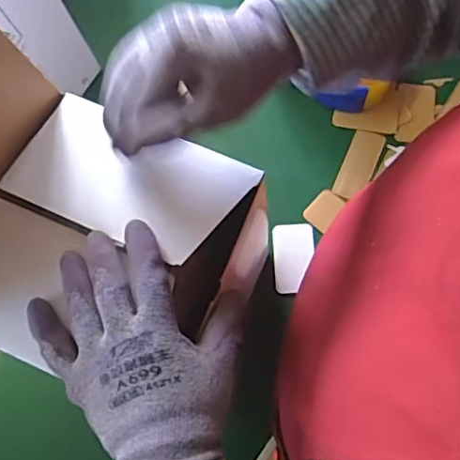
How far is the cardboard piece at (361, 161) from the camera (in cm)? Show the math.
Opposite edges: (373, 132), (344, 199)
True size ~ 9.6 cm
Size in pixels = sqrt((373 - 344)**2 + (199 - 132)**2) = 73 px
Focal length ~ 550 px
Depth = focal length * true size / size in pixels = 550 * 9.6 / 73 = 72.3 cm
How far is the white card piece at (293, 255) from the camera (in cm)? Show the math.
Opposite edges: (293, 224), (293, 295)
True size ~ 8.8 cm
Size in pixels = 295 - 224 = 71 px
Depth = focal length * true size / size in pixels = 550 * 8.8 / 71 = 68.2 cm
